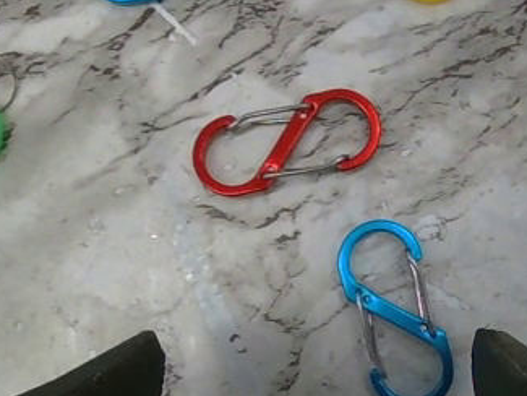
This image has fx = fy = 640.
1. Which way does the blue S-shaped carabiner at pixel (419, 323) have to go in the picture to reach the red carabiner at pixel (315, 103)? Up or down?
up
2. In the photo, does the blue S-shaped carabiner at pixel (419, 323) sit to the right or to the left of the fingertips?
right
3. do the fingertips overshoot the blue S-shaped carabiner at pixel (419, 323) when the gripper goes 30 mm forward?
yes
